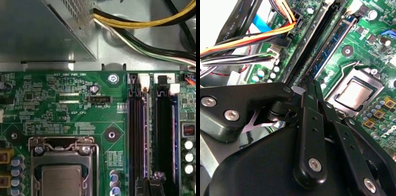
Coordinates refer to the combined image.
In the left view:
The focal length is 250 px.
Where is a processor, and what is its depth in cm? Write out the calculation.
Location: (60, 186)
Endpoints: (41, 187), (81, 187)
Size in the image = 81 - 41 = 40 px
Actual size ~ 3.0 cm
Distance from the camera = focal length * actual size / size in the image = 250 * 3.0 / 40 = 18.8 cm
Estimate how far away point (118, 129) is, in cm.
19.3
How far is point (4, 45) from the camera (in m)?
0.139
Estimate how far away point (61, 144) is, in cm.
19.0
